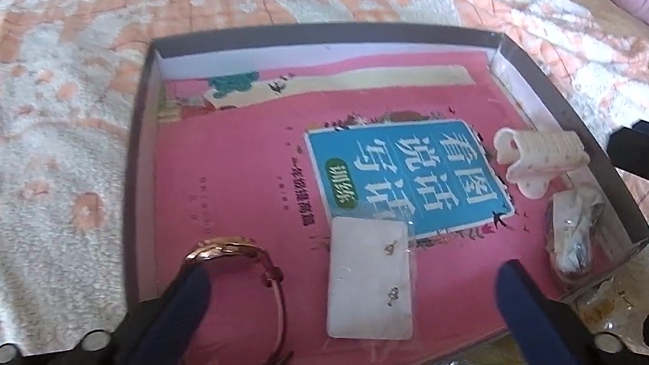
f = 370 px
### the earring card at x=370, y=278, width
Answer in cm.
4.1cm wide.

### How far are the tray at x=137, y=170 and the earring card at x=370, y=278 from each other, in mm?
It's about 129mm.

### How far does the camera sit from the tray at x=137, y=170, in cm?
Around 16.5cm.

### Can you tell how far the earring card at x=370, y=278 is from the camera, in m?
The camera is 0.171m from the earring card at x=370, y=278.

